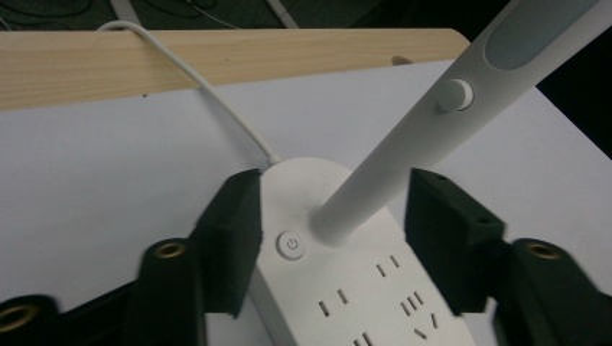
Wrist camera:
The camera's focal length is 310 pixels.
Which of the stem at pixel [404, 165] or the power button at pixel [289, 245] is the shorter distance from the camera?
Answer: the stem
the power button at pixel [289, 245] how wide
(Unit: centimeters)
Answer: 1.4 cm
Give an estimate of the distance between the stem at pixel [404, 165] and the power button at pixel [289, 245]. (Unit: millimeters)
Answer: 80 mm
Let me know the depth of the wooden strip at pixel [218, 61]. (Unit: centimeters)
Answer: 30.1 cm
